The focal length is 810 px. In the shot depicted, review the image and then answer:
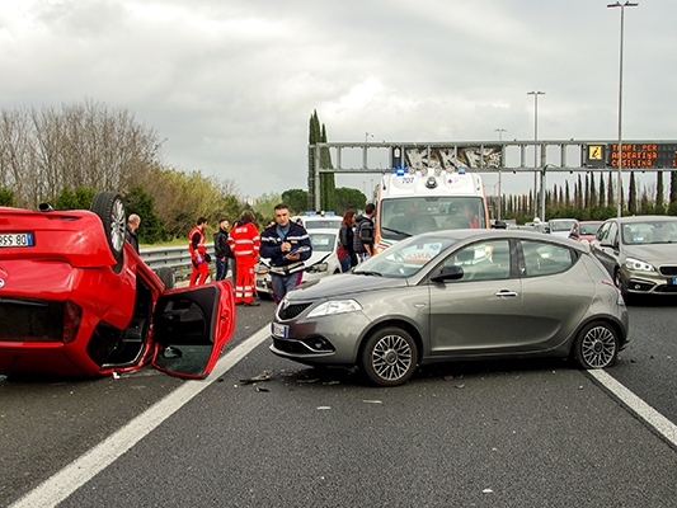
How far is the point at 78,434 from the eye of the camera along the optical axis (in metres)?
5.64

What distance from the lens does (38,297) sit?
634cm

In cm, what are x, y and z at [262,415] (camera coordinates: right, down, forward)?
(-59, 125, 623)

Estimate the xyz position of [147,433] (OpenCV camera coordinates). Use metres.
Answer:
(-1.34, 1.27, 5.65)

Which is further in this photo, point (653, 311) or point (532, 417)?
point (653, 311)

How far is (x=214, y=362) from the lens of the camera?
782cm

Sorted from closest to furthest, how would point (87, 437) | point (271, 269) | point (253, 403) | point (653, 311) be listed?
point (87, 437) → point (253, 403) → point (271, 269) → point (653, 311)

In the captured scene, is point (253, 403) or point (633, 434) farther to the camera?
point (253, 403)

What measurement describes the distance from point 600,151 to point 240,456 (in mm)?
47901

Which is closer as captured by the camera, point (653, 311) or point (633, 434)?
point (633, 434)

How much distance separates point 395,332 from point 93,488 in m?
3.48

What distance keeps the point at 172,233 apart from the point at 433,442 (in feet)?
129

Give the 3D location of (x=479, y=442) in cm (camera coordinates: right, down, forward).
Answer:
(95, 127, 545)

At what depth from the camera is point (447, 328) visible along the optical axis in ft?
24.6

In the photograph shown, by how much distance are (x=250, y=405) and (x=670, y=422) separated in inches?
126

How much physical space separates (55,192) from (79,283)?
33.5 meters

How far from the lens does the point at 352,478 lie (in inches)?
183

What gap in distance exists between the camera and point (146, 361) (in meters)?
8.52

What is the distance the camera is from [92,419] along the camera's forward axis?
20.0 feet

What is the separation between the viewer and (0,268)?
21.0 feet

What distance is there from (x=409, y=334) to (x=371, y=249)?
6.86 meters

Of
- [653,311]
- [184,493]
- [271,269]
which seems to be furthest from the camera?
[653,311]

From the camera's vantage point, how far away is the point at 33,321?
6.43 metres
